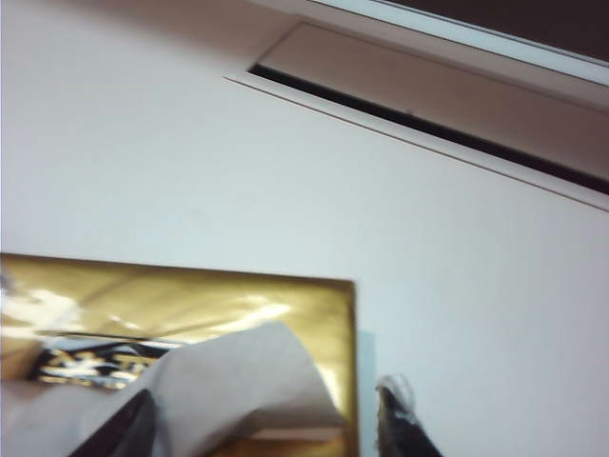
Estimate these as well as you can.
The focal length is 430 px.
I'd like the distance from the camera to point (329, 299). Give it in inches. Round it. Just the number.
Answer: 5
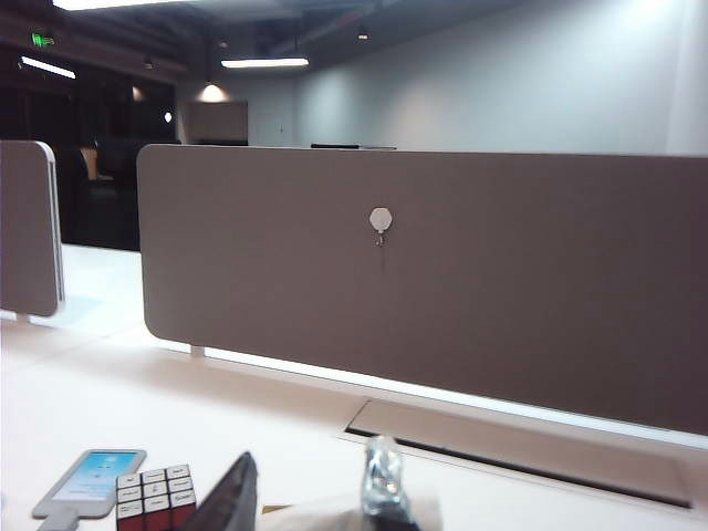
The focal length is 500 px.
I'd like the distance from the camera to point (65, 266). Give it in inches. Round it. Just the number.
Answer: 59
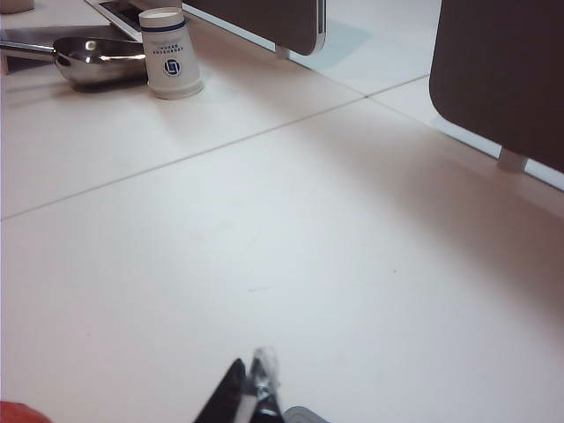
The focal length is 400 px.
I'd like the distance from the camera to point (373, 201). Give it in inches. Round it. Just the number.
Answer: 13
